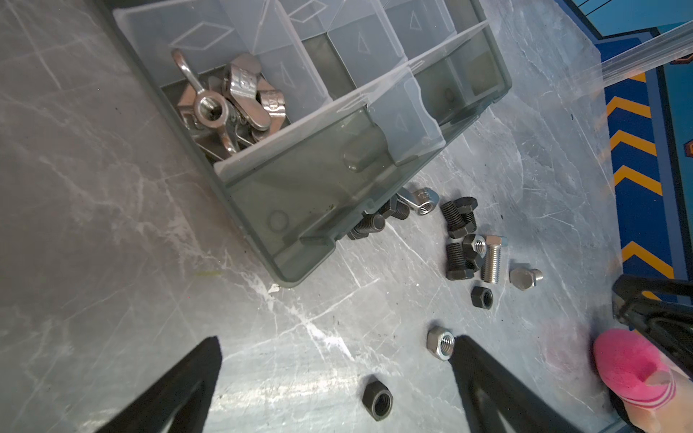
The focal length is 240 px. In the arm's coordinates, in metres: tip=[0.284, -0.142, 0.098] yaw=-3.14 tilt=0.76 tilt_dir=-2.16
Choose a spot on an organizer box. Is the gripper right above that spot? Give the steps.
Organizer box: at (300, 194)
Going straight down, the gripper lands at: (276, 307)
Offset right in the picture ≈ 0.015 m
Offset up in the picture ≈ 0.076 m
Picture right, in the arm's axes = (cos(yaw), sin(yaw)) = (cos(-3.14), sin(-3.14)) = (-1.000, -0.002)
Picture up, in the arm's axes = (-sin(yaw), cos(yaw)) = (0.002, -1.000)
Move = offset right × picture right + offset up × picture up = 0.015 × (-1.000, -0.002) + 0.076 × (0.002, -1.000) = (-0.015, -0.076) m
New position = tip + move = (0.284, -0.142) + (-0.015, -0.076) = (0.269, -0.218) m
Distance to move = √((-0.015)² + (-0.076)²) = 0.077 m
Lined up (within 0.02 m)? 0.077 ≥ 0.02, so no
